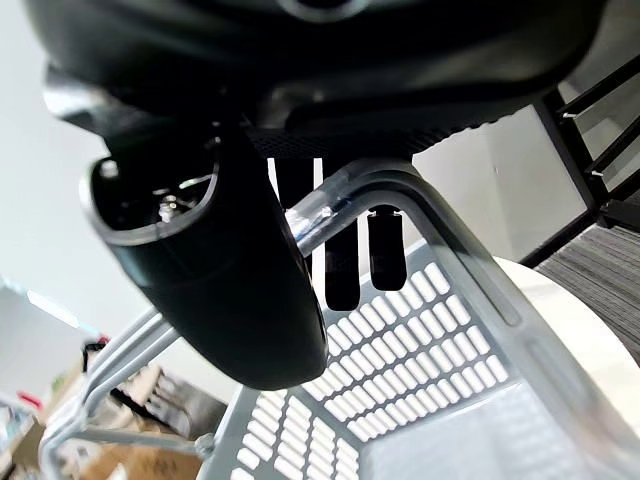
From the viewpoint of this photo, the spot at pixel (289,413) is 303 mm away.
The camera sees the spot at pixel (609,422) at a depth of 89 mm.
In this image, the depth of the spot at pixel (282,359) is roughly 81 mm.
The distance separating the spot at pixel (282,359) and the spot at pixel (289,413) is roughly 260 mm.
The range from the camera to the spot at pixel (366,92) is 51 mm.
